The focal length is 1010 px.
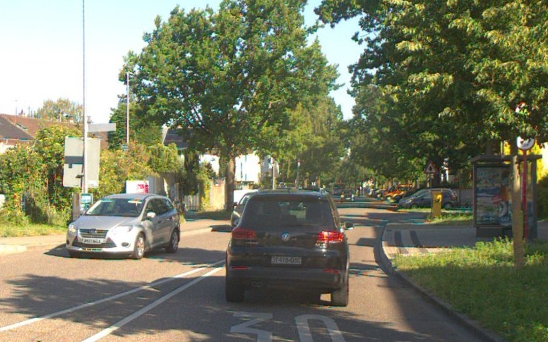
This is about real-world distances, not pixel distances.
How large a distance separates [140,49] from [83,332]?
51339 millimetres

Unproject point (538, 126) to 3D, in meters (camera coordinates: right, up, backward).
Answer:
(4.50, 0.72, -17.78)

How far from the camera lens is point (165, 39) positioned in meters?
61.1

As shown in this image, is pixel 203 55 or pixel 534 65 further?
pixel 203 55

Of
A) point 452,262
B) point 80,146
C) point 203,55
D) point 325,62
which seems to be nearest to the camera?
point 452,262

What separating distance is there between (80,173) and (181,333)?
24.1m

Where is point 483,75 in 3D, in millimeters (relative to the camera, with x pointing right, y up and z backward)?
(3707, 1628, -18499)

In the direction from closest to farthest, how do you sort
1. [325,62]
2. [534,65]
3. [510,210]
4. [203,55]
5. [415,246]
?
1. [534,65]
2. [415,246]
3. [510,210]
4. [203,55]
5. [325,62]

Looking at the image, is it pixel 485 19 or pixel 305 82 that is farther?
pixel 305 82

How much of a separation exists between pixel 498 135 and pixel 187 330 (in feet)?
28.6

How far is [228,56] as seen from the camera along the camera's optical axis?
189ft

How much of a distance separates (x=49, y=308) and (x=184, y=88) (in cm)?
4807

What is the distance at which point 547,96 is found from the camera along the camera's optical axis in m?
17.4

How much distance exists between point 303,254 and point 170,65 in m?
42.6

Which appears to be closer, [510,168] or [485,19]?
[485,19]

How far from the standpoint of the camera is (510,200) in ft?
105

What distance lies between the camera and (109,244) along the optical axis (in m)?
23.2

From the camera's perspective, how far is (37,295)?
47.8ft

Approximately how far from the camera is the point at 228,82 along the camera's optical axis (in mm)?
57071

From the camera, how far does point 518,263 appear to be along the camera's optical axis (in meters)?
18.6

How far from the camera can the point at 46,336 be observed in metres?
10.5

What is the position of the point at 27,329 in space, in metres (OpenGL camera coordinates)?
(-2.72, -1.67, -10.89)

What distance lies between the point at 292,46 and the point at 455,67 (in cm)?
4089
